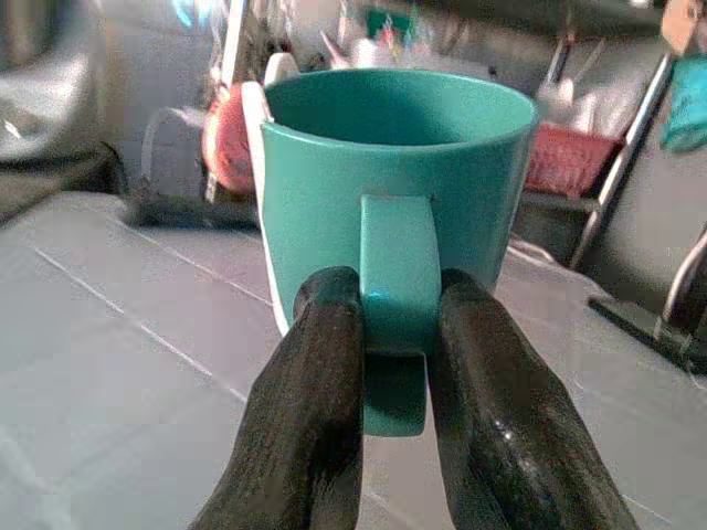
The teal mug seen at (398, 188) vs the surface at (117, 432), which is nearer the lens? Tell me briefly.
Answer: The nearer one is the teal mug seen at (398, 188).
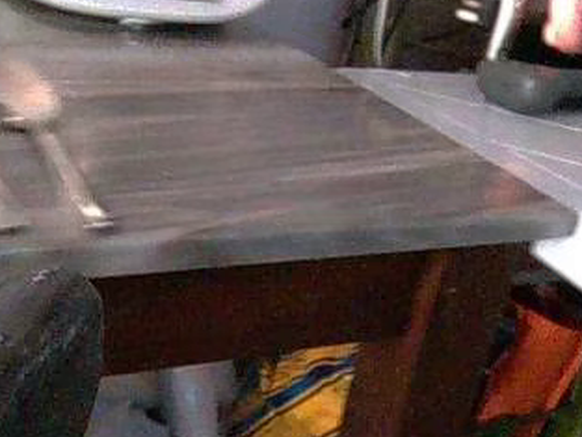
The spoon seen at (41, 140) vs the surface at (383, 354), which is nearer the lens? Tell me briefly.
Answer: The nearer one is the spoon seen at (41, 140).
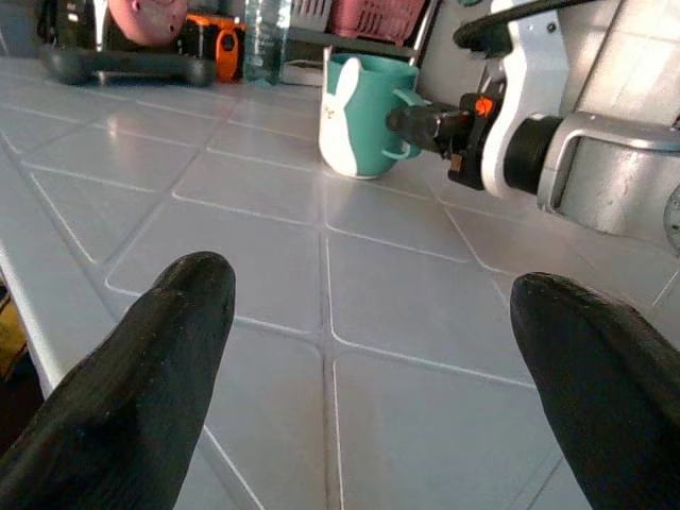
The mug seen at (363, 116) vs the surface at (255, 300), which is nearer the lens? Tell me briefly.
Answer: The nearer one is the surface at (255, 300).
